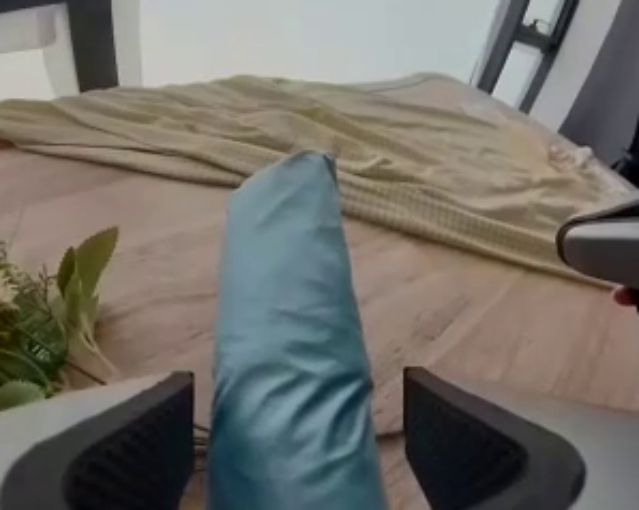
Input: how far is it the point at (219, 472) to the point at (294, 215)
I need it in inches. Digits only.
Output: 3.9
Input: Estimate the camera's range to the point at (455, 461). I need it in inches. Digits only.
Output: 2.7
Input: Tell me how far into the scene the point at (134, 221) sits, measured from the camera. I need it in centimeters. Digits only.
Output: 20.9
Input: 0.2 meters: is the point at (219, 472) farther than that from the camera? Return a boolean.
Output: false
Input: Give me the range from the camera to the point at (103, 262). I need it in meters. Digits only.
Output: 0.143
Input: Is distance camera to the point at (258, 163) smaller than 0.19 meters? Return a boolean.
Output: false
